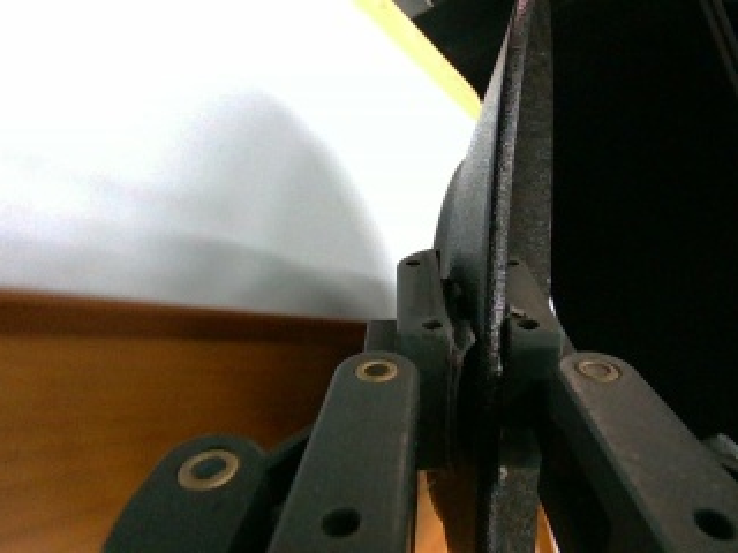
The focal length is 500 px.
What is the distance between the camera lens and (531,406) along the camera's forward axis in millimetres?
79

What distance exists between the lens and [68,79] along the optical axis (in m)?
0.16

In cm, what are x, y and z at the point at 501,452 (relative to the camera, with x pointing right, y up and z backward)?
(2.1, -2.9, -7.9)

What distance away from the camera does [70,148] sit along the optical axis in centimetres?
15.4

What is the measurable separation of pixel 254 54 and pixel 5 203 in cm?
14.1

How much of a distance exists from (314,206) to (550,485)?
0.19 meters

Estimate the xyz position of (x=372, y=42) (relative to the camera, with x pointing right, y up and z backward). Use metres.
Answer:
(0.003, 0.167, -0.358)

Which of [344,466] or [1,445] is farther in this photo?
[1,445]

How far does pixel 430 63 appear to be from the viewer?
1.647ft

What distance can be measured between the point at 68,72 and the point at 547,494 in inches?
6.92

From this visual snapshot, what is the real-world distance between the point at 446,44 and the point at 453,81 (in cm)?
99.6

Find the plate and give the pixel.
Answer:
(510, 231)

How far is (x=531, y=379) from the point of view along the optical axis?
0.256 feet

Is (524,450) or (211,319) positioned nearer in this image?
(524,450)

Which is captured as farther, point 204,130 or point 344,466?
point 204,130

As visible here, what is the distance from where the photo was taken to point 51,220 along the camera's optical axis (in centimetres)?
14.4

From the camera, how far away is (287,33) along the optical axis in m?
0.27

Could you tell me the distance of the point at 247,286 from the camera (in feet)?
0.64
